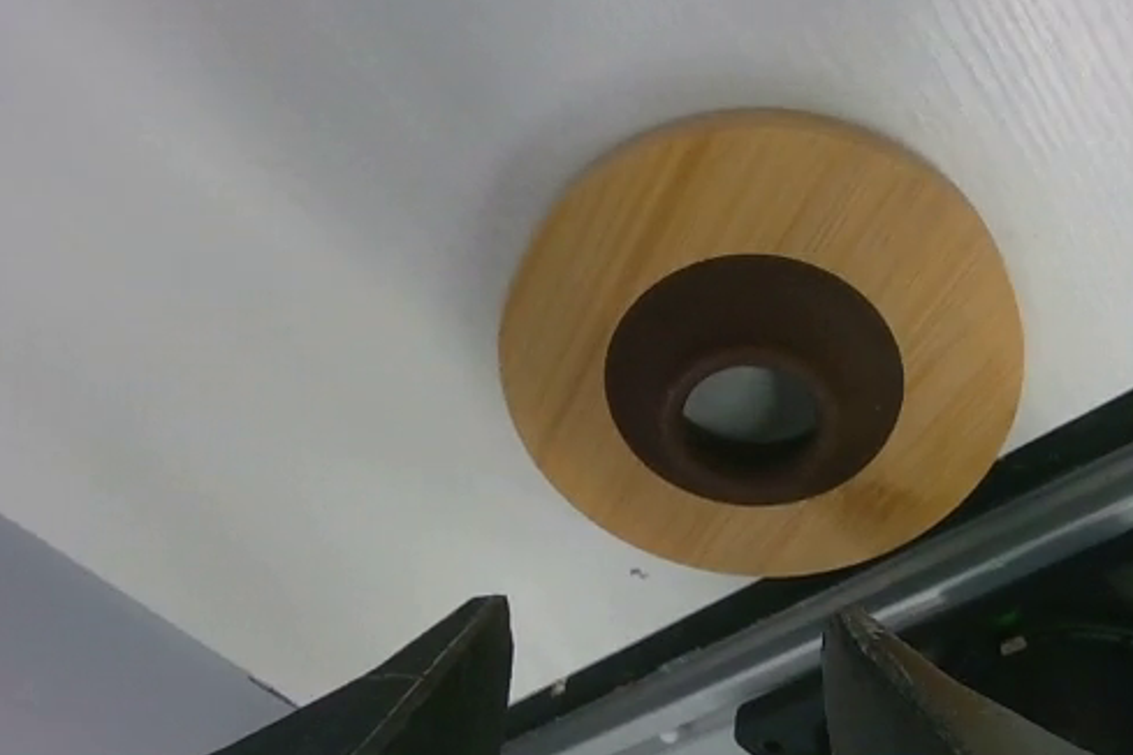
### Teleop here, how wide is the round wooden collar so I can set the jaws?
0.117 m

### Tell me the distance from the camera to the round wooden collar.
0.186 m

